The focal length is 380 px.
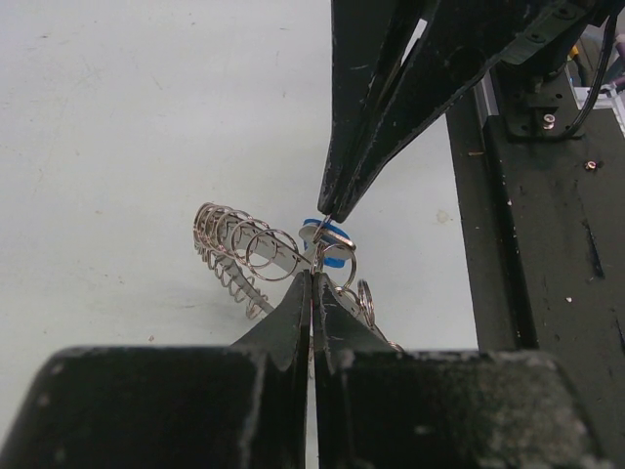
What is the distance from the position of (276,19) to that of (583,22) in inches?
12.25

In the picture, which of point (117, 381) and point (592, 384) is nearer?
point (117, 381)

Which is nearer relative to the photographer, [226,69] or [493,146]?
[493,146]

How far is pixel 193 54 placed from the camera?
42.9 cm

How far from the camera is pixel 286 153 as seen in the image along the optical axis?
0.362m

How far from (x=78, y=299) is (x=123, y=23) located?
0.345 metres

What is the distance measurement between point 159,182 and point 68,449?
0.356m

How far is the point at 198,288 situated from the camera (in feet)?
1.013

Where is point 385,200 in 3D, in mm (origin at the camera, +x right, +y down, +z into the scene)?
(61, -32, 337)

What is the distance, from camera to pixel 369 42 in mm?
94

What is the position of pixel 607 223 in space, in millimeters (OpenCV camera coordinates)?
(243, -12, 314)

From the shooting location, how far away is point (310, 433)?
0.092 meters

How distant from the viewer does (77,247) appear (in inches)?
13.01

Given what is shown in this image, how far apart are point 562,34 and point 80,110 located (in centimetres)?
47.0

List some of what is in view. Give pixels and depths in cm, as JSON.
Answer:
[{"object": "blue key", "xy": [331, 244], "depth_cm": 16.0}]

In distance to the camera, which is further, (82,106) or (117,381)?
(82,106)

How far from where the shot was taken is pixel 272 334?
87 millimetres

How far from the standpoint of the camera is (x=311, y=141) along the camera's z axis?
36.7 cm
